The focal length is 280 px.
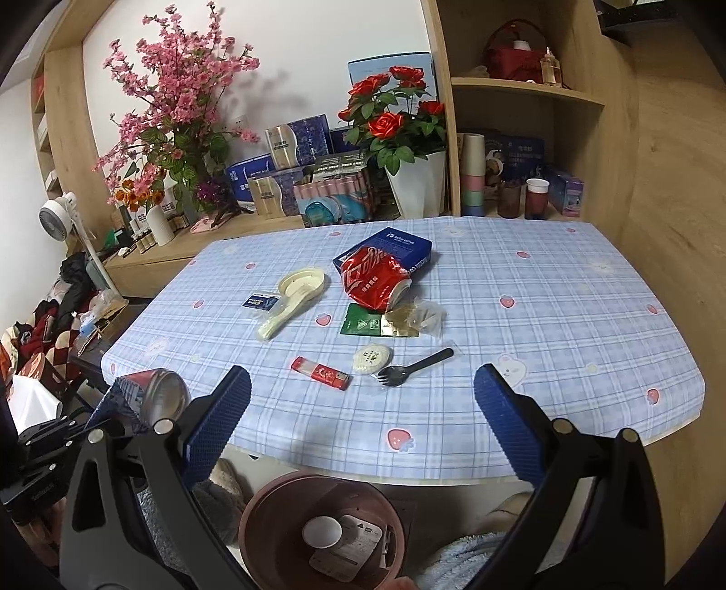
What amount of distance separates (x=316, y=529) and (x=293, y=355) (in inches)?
16.25

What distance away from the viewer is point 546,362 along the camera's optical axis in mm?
303

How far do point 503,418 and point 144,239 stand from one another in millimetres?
1607

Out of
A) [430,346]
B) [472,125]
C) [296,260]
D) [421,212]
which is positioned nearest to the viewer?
[430,346]

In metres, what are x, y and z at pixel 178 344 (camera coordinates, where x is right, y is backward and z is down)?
(-0.361, -0.451, 0.104)

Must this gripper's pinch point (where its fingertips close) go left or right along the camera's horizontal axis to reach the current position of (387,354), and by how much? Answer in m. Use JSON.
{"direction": "right", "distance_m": 0.030}

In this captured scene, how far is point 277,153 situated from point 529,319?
2.951ft

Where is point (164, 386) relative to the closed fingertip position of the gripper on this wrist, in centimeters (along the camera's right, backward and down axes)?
(-13.6, -1.8, 2.9)

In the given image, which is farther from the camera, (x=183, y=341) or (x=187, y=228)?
(x=187, y=228)

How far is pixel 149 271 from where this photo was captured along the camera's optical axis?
1.074 metres

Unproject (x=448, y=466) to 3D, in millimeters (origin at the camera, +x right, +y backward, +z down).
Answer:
(89, -241, 184)

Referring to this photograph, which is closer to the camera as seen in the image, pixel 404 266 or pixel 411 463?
pixel 411 463

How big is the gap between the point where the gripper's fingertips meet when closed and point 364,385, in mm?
224

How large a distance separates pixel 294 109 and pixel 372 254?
846mm

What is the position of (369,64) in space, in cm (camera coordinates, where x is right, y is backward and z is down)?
(1.9, -67.9, -72.6)

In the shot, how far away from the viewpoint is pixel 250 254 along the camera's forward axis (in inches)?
27.52

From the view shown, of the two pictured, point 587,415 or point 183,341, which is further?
point 183,341

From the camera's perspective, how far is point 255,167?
98.2cm

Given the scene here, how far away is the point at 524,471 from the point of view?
0.202 feet

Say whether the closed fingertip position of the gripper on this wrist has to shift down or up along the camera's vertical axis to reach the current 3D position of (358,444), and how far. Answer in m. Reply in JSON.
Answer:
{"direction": "down", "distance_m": 0.132}

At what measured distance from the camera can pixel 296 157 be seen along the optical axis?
86.0cm

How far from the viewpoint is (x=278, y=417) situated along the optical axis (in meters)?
0.312

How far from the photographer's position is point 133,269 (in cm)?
110.8

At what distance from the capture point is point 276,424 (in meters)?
0.305

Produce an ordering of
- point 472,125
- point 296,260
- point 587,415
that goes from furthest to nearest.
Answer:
point 472,125
point 296,260
point 587,415

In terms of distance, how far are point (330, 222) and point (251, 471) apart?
0.805 meters

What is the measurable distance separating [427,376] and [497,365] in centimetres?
9.3
